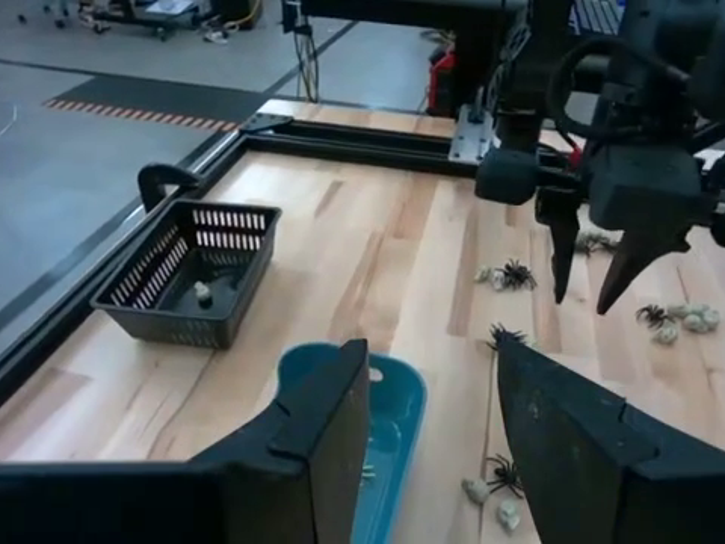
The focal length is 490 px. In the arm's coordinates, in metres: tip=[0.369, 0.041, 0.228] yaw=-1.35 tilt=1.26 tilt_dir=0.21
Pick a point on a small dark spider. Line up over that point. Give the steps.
Small dark spider: at (650, 315)
Going straight down, the gripper lands: below the image
Error right in the image ≈ 0.236 m
Error up in the image ≈ 0.262 m
Image right, in the arm's axes = (cos(yaw), sin(yaw)) = (cos(-1.35), sin(-1.35)) = (0.219, -0.976)
Image up, in the arm's axes = (-sin(yaw), cos(yaw)) = (0.976, 0.219)
Move = error right * image right + error up * image up = 0.236 * (0.219, -0.976) + 0.262 * (0.976, 0.219) = (0.307, -0.173) m
Target = tip + move = (0.369, 0.041) + (0.307, -0.173) = (0.676, -0.132) m
Length of the move = sqrt(0.307^2 + (-0.173)^2) = 0.352 m
Already lined up (within 0.02 m)? 0.352 >= 0.02, so no
